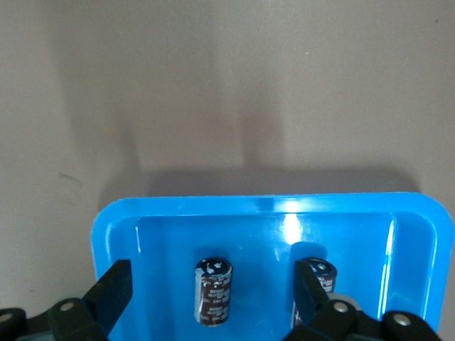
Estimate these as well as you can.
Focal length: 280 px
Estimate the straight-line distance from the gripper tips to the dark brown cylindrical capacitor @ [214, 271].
Around 52 mm.
